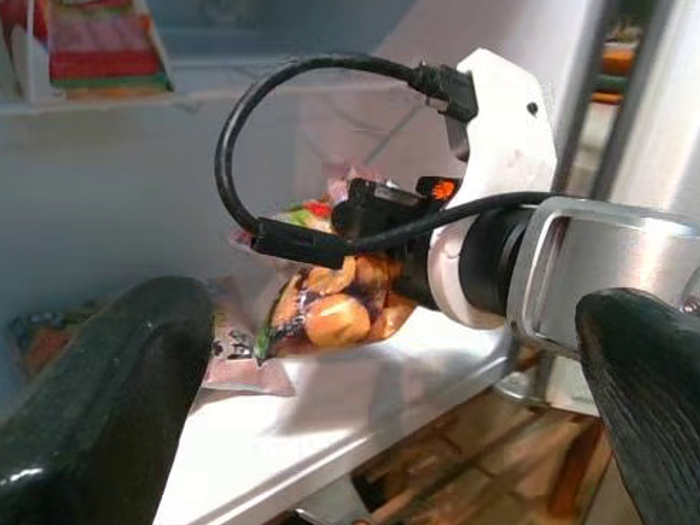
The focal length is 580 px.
**Question:** What depth would a depth sensor at the camera report for point column 595, row 305 in m? Roughly is fine. Digits only.
**Answer:** 0.10

**Question:** Need the closer of point column 84, row 288 and point column 646, row 105 to the camera.
**Answer:** point column 646, row 105

**Question:** At what distance from the camera does point column 430, row 199 appear in m? Roughly is fine. Digits only.
**Answer:** 0.24

**Question:** Calculate the distance from point column 310, row 383 to point column 595, row 305. Use m. Roughly is fine. Digits only.
**Answer:** 0.30

**Question:** Depth reading at point column 310, row 383 in m? Roughly is fine. Digits only.
**Answer:** 0.38

**Question:** How far does point column 239, row 317 lie from the point of view of this shot in m? Roughly is fine. Digits only.
**Answer:** 0.41

